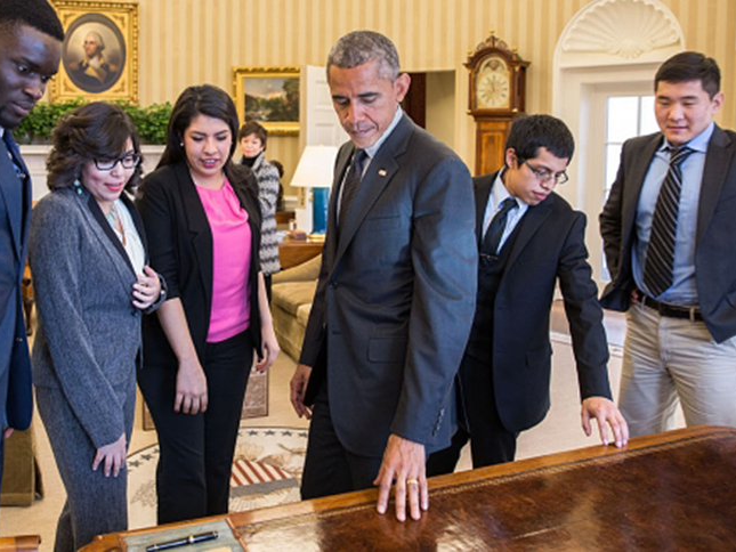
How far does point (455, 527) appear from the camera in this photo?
167cm

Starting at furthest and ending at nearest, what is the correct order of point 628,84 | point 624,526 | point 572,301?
point 628,84 → point 572,301 → point 624,526

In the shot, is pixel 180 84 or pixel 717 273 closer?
pixel 717 273

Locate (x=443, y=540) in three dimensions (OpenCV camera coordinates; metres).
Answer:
(0.14, 0.51, 1.61)

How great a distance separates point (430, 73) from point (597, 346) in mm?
10759

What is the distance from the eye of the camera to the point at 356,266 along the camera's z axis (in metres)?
2.23

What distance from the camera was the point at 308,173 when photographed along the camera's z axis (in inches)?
294

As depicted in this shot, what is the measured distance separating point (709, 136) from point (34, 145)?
8255mm

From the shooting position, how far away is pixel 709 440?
2.23m

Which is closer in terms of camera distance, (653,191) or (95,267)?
(95,267)

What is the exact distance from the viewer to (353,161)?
7.82 feet

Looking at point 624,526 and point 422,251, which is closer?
point 624,526

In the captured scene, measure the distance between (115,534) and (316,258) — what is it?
590cm

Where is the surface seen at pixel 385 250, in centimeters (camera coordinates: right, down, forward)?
(4, -7, 218)

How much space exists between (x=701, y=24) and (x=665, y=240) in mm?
6035

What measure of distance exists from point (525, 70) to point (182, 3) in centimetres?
454

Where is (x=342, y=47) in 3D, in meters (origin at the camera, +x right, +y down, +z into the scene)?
(-0.07, -0.59, 2.16)

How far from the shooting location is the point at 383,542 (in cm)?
160

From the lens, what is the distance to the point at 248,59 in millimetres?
11077

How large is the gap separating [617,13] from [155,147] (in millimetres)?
5370

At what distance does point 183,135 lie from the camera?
2.69 meters

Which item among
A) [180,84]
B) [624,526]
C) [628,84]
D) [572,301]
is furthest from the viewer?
[180,84]

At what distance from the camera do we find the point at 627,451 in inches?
84.4
